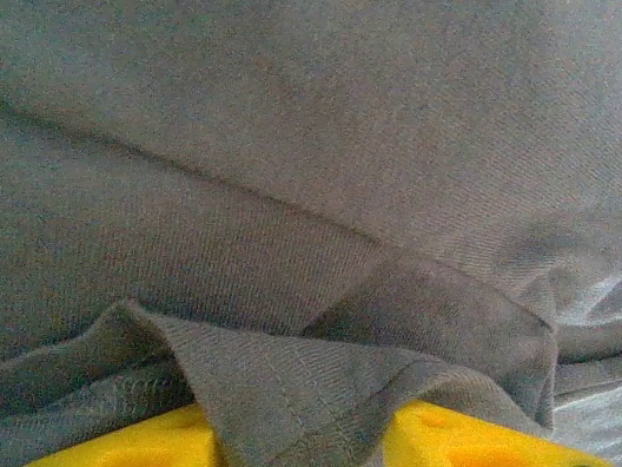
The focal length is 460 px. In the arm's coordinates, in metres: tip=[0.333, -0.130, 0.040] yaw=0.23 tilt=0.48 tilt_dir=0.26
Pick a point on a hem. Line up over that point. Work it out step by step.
Hem: at (289, 405)
Going straight down, the gripper lands at: (309, 422)
Gap right in the image ≈ -0.007 m
Gap up in the image ≈ 0.012 m
Image right, in the arm's axes = (cos(yaw), sin(yaw)) = (cos(0.23), sin(0.23)) = (0.974, 0.228)
Image up, in the arm's axes = (-sin(yaw), cos(yaw)) = (-0.228, 0.974)
Move = gap right × image right + gap up × image up = -0.007 × (0.974, 0.228) + 0.012 × (-0.228, 0.974) = (-0.010, 0.010) m
New position = tip + move = (0.333, -0.130) + (-0.010, 0.010) = (0.323, -0.120) m
Length of the move = √((-0.010)² + 0.010²) = 0.014 m
Already lined up (within 0.02 m)? 0.014 < 0.02, so yes
